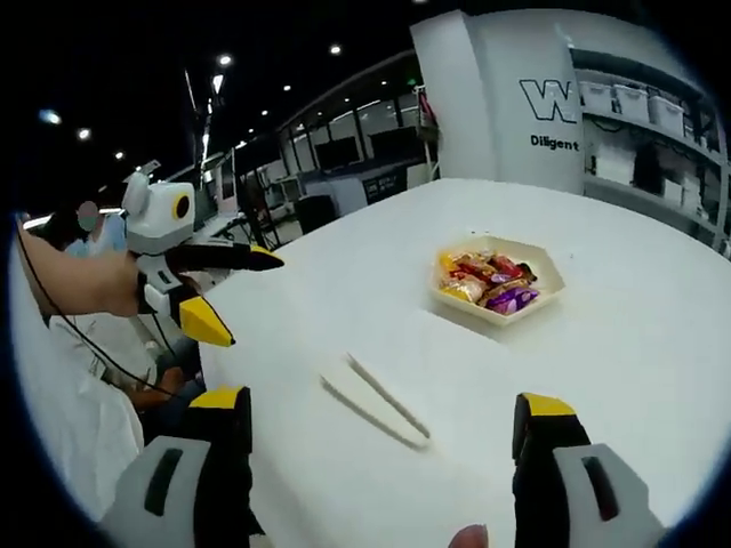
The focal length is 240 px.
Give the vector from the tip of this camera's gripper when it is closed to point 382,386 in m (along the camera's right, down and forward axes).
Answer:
(-0.009, 0.053, 0.112)

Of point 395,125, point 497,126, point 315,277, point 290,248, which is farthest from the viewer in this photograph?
point 395,125

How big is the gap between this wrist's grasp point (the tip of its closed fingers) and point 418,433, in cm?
10.6

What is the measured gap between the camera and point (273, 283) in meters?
0.50

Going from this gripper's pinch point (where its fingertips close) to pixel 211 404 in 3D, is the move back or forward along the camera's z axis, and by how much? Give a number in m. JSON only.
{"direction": "back", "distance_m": 0.057}

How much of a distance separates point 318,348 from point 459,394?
0.624 feet

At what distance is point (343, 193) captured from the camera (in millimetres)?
2435

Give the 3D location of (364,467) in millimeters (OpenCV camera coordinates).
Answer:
(-13, 163, 169)

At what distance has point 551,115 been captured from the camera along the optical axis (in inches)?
58.57

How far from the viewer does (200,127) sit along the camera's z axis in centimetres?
292.3

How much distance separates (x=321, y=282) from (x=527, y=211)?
1.908ft

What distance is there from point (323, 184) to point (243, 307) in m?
2.44

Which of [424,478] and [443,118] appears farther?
[443,118]

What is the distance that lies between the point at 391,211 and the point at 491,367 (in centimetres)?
62.6

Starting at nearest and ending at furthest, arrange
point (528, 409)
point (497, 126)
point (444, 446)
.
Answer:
point (528, 409), point (444, 446), point (497, 126)

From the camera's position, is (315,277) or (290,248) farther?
(290,248)

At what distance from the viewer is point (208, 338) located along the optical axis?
0.12m

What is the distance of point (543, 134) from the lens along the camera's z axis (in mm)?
1673

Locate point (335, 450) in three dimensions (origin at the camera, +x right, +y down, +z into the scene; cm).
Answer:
(-4.2, 15.8, 18.7)

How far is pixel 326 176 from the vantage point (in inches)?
102.81

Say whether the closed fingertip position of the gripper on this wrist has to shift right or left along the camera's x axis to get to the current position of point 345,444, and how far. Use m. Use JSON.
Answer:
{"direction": "left", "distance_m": 0.044}

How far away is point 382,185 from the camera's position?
231.7cm

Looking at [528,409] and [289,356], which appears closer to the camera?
[528,409]

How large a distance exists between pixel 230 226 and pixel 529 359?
868 millimetres

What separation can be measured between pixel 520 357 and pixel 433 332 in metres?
0.11

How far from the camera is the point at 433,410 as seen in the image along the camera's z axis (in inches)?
8.16

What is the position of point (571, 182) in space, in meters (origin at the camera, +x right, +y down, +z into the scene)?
(1.926, -1.026, 1.681)
